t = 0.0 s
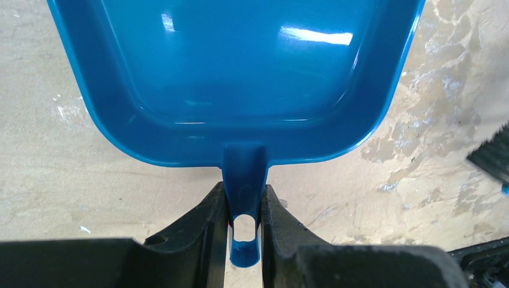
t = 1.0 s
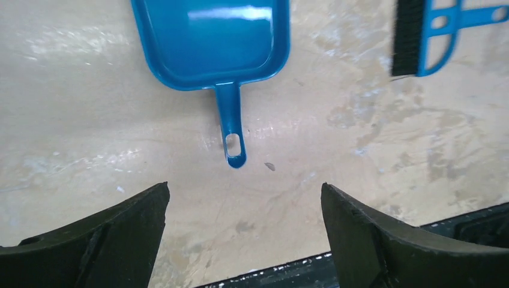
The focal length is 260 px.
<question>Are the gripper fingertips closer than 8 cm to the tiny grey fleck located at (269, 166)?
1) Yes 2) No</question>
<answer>2) No</answer>
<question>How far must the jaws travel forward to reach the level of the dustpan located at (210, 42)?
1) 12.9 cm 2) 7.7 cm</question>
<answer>1) 12.9 cm</answer>
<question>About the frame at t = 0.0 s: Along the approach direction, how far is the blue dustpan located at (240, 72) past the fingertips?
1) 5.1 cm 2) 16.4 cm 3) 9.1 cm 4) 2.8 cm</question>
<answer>4) 2.8 cm</answer>
